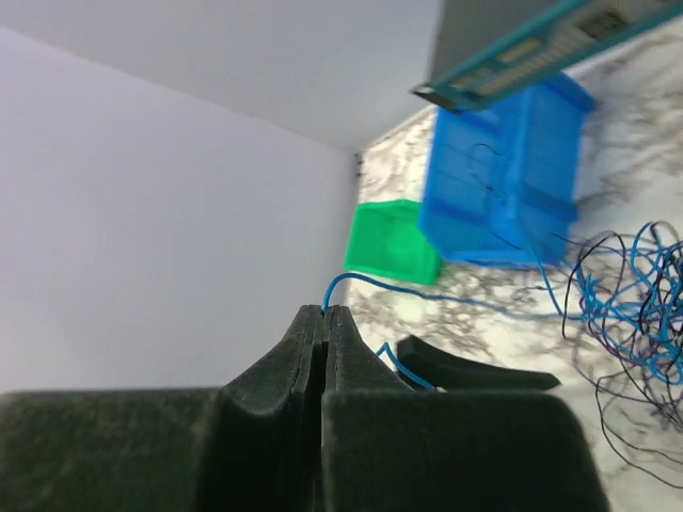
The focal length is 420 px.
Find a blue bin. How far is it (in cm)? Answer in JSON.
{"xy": [477, 146], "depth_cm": 57.5}
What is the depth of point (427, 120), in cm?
76.1
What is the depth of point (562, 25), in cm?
19.6
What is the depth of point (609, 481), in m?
0.385
